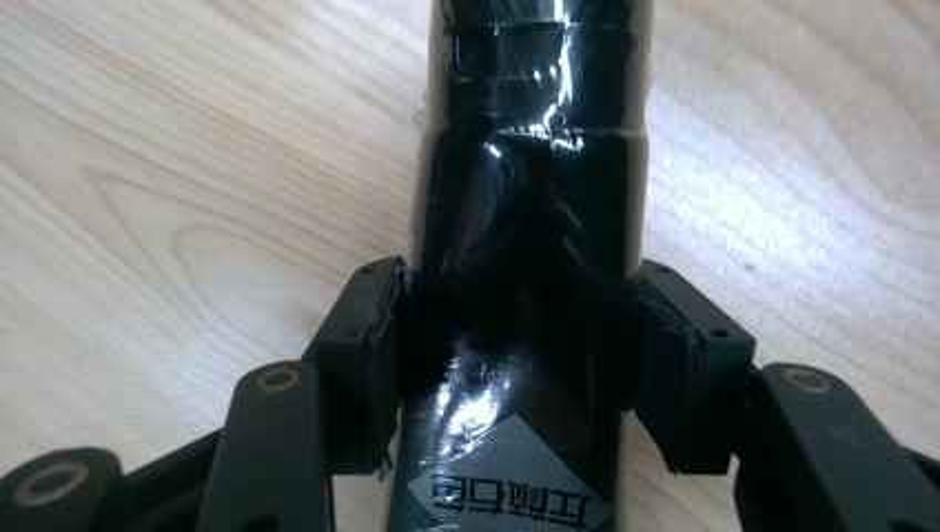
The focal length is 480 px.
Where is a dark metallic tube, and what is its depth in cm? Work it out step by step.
Pixel: (517, 371)
Endpoints: (412, 258), (636, 274)
Apparent size = sqrt((636 - 412)**2 + (274 - 258)**2) = 225 px
Physical size ~ 3.7 cm
Distance = focal length * physical size / apparent size = 480 * 3.7 / 225 = 7.9 cm
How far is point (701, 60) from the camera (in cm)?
11.0
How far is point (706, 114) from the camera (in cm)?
11.1
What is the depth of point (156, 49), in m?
0.127
